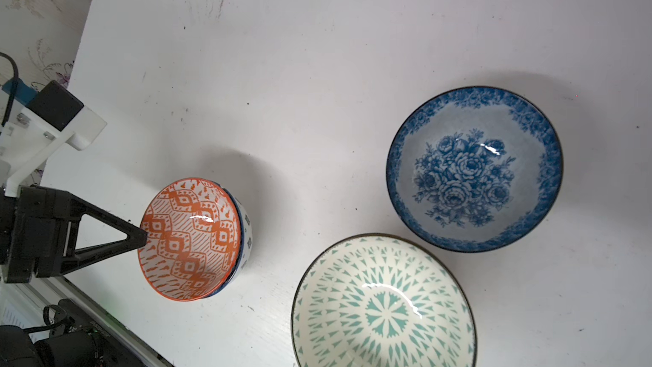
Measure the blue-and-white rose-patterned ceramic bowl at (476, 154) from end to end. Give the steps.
Physical size ≈ 11.7 cm
Endpoints: (474, 87), (474, 251)
Apparent size = 251 - 87 = 164 px
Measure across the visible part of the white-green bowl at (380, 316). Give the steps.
Physical size ≈ 11.5 cm
Endpoints: (298, 361), (467, 302)
Apparent size = √((467 - 298)² + (361 - 302)²) = 179 px
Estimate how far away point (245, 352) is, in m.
0.338
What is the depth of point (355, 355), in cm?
22.5
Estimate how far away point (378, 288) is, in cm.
23.0
